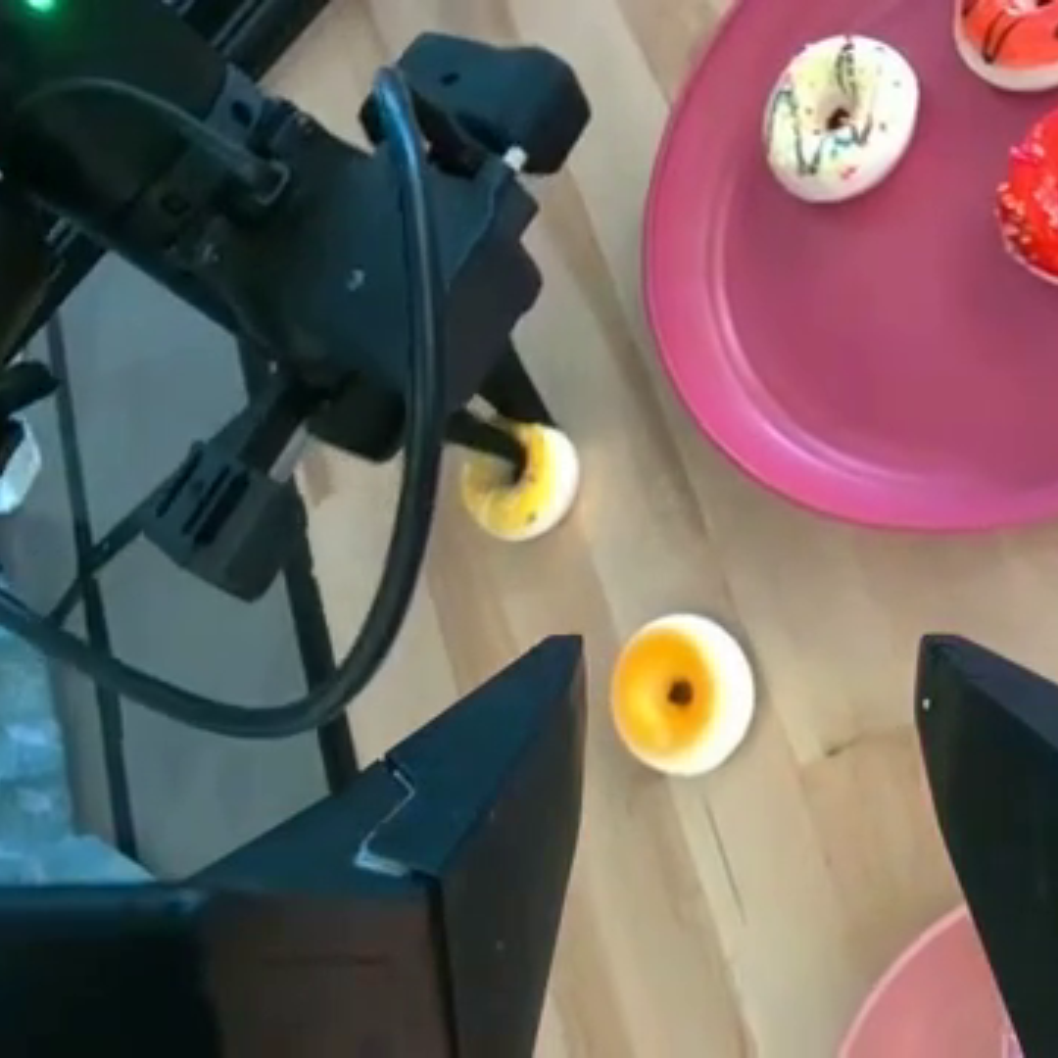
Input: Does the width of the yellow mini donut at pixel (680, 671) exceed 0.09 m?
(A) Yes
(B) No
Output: B
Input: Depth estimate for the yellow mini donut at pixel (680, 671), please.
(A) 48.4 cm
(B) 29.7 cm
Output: B
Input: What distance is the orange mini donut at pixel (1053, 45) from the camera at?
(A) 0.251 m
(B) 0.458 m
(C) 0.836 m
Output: A
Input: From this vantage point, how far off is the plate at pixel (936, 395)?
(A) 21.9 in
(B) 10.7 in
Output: B
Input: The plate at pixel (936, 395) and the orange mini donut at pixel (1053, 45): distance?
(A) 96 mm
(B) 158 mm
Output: A
